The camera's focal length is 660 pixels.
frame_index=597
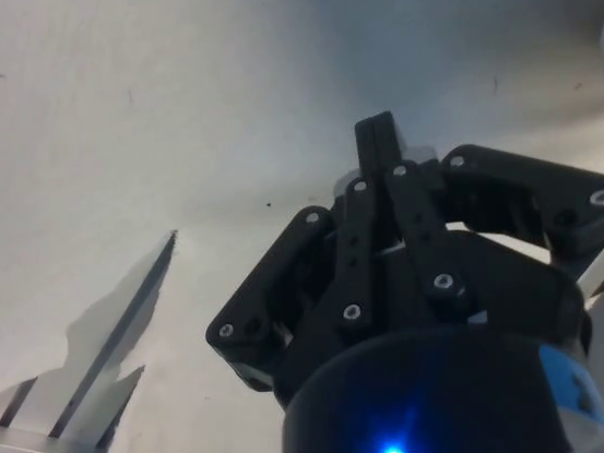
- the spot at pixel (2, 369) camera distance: 47.2 cm
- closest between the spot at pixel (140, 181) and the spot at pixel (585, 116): the spot at pixel (140, 181)
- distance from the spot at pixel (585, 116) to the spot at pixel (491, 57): 11.3 cm
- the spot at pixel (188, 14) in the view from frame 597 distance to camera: 40.8 cm
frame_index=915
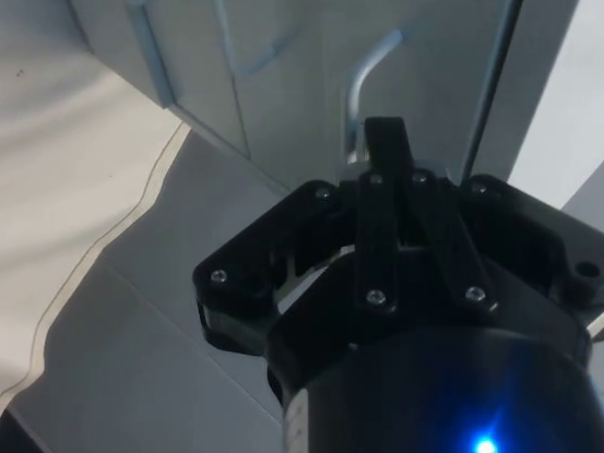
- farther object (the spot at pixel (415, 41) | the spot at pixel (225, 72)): the spot at pixel (225, 72)
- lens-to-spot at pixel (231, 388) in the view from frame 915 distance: 126.3 cm
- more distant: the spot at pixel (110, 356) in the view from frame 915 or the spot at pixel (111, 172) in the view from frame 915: the spot at pixel (110, 356) in the view from frame 915
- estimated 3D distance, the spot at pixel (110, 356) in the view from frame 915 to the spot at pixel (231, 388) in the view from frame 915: 29.9 cm
